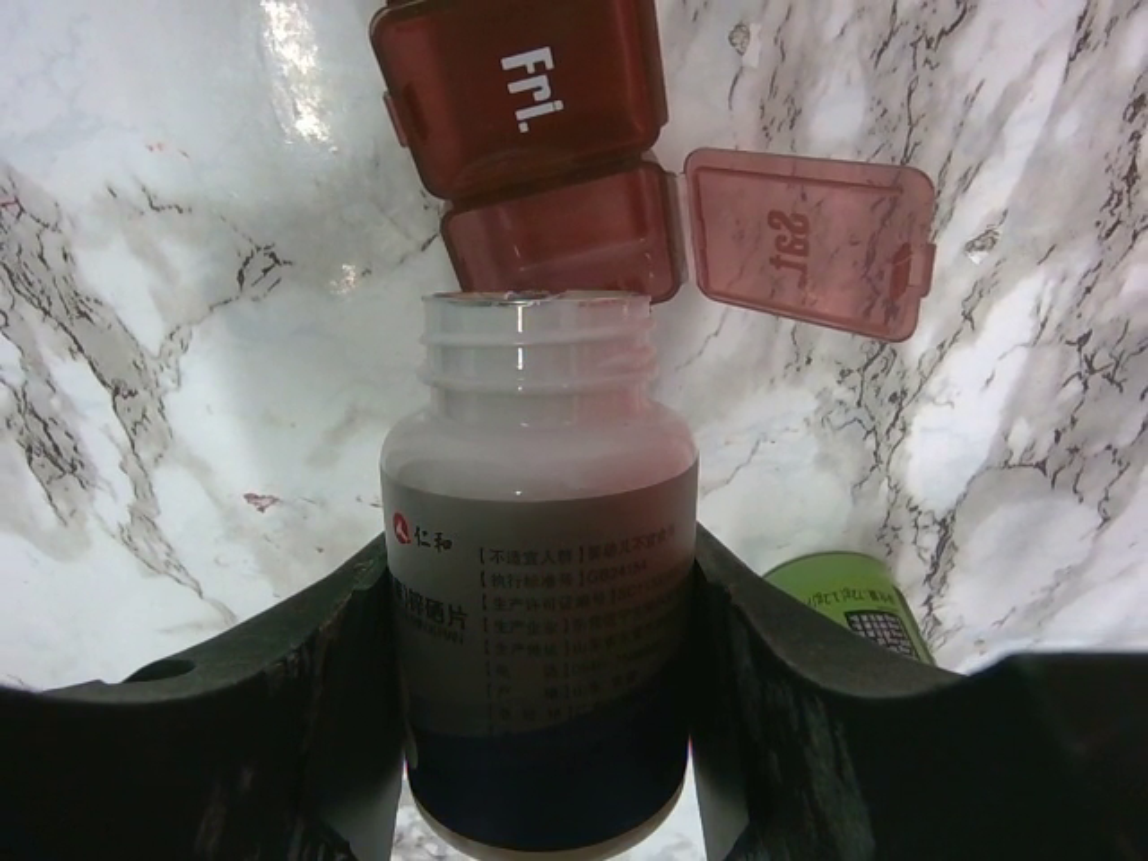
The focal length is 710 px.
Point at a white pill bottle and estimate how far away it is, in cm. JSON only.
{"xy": [540, 488], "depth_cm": 9.2}
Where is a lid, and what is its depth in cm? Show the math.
Pixel: (508, 90)
Edge pixels: (387, 105), (660, 74)
Size in pixels = sqrt((660 - 387)^2 + (105 - 74)^2) = 275 px
Real size ≈ 4.0 cm
Distance = focal length * real size / size in pixels = 710 * 4.0 / 275 = 10.3 cm
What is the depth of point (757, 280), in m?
0.117
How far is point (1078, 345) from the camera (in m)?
0.168
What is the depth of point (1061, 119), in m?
0.133
